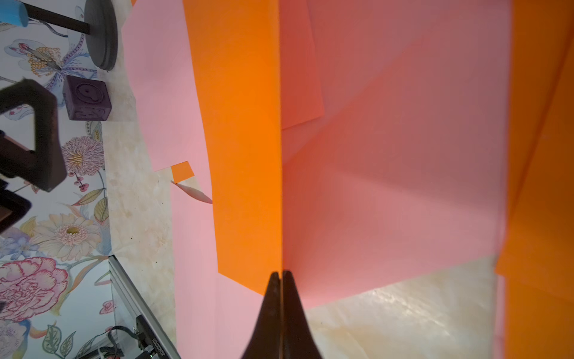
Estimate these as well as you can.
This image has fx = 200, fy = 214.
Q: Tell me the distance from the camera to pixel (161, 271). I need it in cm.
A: 35.7 centimetres
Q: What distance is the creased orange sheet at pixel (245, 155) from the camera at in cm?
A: 18.0 centimetres
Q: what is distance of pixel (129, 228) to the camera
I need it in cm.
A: 42.8 centimetres
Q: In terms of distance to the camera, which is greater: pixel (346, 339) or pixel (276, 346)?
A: Pixel (346, 339)
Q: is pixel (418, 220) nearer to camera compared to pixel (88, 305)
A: Yes
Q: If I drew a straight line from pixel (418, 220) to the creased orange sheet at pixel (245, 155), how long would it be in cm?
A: 13.4 centimetres
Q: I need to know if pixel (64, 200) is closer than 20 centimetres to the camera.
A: No
